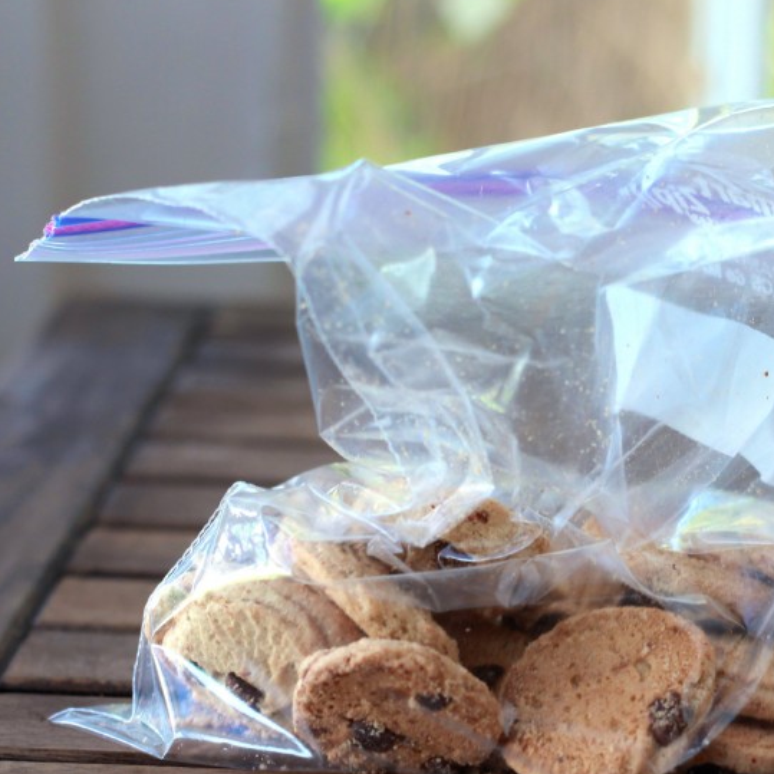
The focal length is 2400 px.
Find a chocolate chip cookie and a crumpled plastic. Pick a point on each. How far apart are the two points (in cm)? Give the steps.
Chocolate chip cookie: at (606, 701), depth ≈ 51.5 cm
Crumpled plastic: at (745, 444), depth ≈ 54.0 cm
Offset in the image plane ≈ 6.3 cm
Depth offset = 54.0 − 51.5 = 2.5 cm
Total distance = √(offset in the image plane² + depth offset²) = √(6.3² + 2.5²) = 6.8 cm
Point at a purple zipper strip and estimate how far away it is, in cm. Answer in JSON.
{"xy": [714, 207], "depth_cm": 54.9}
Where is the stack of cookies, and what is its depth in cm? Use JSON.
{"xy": [717, 668], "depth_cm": 51.9}
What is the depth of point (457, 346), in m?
0.562
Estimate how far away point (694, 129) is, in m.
0.563
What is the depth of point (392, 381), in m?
0.547
